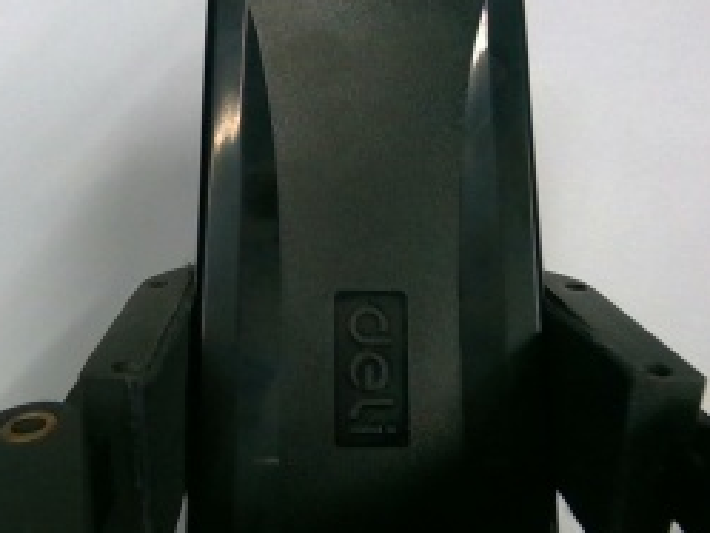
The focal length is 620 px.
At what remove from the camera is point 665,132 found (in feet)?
0.550

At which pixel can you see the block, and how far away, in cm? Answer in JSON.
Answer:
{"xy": [363, 218], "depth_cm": 8.0}

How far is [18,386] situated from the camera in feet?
0.423

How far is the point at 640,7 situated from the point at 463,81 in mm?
125

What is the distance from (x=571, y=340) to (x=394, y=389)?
22mm

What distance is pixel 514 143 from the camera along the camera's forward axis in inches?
3.27

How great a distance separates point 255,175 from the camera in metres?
0.080

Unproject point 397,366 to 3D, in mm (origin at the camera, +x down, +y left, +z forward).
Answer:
(12, -5, 76)

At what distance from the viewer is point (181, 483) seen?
0.073 meters

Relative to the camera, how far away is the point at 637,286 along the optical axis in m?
0.153

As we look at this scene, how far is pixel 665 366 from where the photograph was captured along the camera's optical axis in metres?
0.067

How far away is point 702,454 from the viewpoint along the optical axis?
0.064 m

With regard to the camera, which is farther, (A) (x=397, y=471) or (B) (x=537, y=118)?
(B) (x=537, y=118)

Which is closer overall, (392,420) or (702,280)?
(392,420)

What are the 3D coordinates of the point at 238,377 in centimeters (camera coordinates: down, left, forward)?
(1.4, 1.4, 7.5)

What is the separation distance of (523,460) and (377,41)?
0.187 ft

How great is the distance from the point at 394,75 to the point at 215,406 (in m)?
0.049

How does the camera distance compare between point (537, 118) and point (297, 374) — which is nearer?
point (297, 374)
